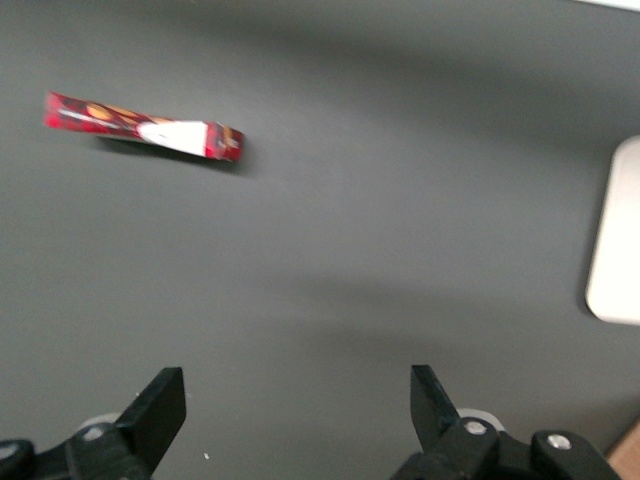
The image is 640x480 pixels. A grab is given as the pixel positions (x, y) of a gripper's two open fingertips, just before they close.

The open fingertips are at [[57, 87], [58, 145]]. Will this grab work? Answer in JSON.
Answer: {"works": false, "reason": "off_balance"}

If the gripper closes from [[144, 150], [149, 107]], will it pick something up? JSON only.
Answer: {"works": true}

